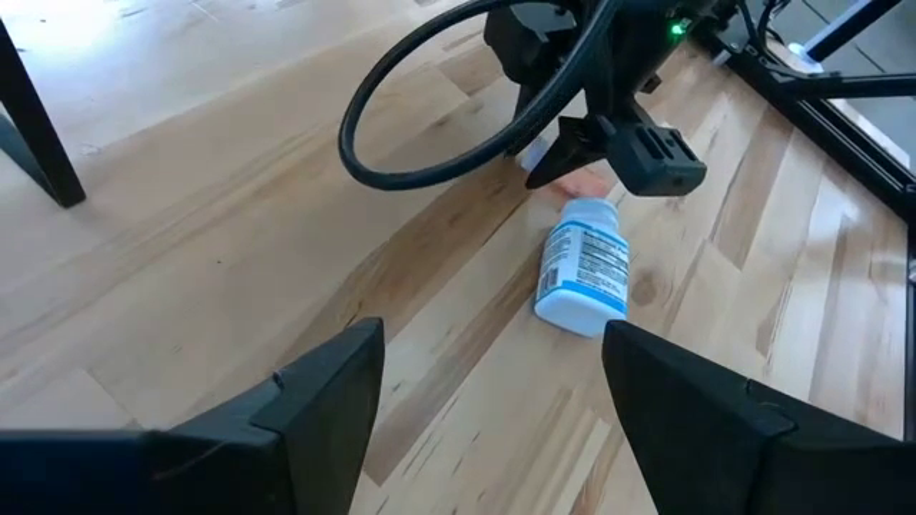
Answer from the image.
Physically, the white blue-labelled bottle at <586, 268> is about 9.0 cm in length.
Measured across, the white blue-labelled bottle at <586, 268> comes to 5.4 cm.
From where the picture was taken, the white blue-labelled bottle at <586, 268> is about 27.5 cm away.
